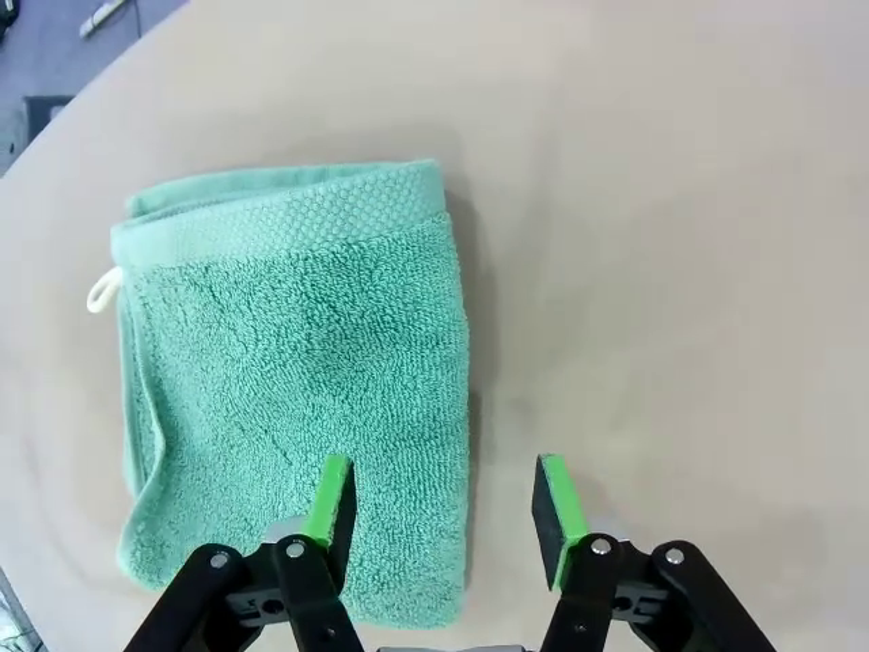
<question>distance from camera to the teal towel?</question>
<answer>15.1 cm</answer>
